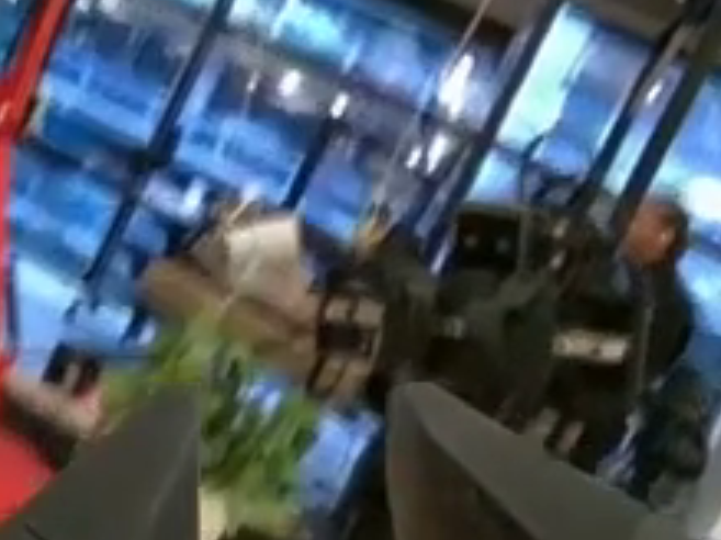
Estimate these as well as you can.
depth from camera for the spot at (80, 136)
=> 4.87 m
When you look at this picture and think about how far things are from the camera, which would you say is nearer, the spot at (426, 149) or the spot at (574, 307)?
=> the spot at (574, 307)
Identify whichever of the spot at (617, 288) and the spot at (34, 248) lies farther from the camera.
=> the spot at (34, 248)
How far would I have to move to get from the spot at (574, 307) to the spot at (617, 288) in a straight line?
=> 0.04 m
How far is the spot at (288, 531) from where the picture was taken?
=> 0.80 m
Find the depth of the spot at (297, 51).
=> 4.90 m
